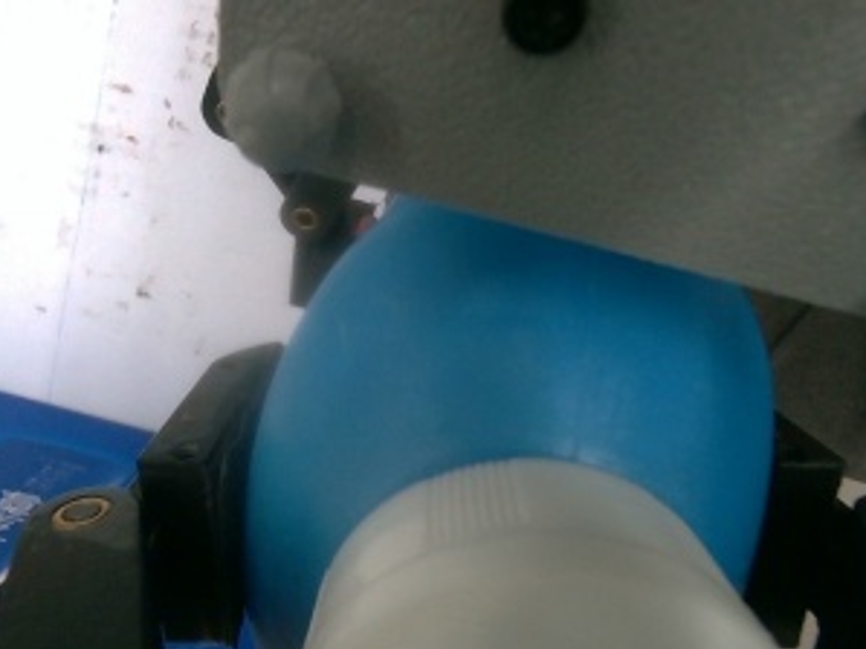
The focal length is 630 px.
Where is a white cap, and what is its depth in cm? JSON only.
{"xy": [519, 583], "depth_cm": 4.8}
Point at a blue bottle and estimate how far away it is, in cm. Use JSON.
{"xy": [499, 343], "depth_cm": 6.6}
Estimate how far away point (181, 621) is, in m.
0.08
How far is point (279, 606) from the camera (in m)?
0.08
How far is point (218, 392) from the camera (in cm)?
9.0
